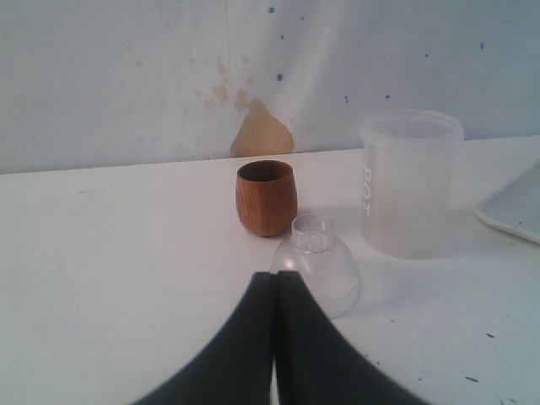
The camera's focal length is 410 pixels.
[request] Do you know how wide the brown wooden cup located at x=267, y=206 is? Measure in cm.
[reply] I'd estimate 7.2 centimetres.
